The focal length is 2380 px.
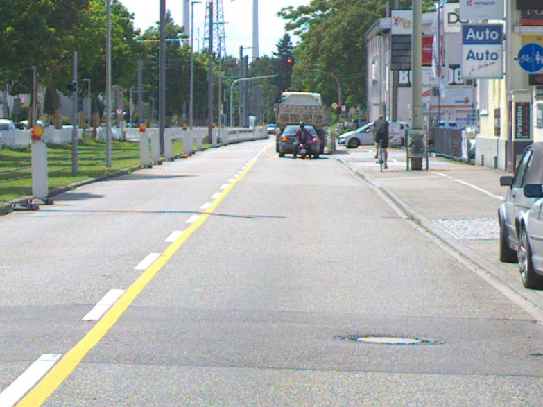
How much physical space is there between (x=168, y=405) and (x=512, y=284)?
11288 mm

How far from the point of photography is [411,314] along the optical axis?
1899cm

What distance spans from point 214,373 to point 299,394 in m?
1.02

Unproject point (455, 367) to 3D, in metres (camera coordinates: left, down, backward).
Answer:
(-1.14, 1.01, -14.73)

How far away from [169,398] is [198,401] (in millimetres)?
184

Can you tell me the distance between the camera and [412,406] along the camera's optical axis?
12727mm

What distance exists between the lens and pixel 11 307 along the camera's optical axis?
18712 mm

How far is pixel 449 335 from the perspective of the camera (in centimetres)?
1731

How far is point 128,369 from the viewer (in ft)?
46.3

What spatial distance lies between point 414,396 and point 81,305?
5968 millimetres

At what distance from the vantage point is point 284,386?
13465mm

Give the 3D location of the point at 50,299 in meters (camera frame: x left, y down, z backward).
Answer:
(1.82, 0.78, -19.57)

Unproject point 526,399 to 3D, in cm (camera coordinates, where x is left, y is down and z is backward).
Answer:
(-142, 108, -1322)

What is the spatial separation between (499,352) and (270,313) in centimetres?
303

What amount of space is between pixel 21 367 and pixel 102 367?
49 centimetres

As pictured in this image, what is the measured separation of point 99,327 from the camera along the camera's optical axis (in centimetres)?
1667

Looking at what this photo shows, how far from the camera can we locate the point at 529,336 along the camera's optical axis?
17379 millimetres

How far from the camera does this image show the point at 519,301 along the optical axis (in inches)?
829
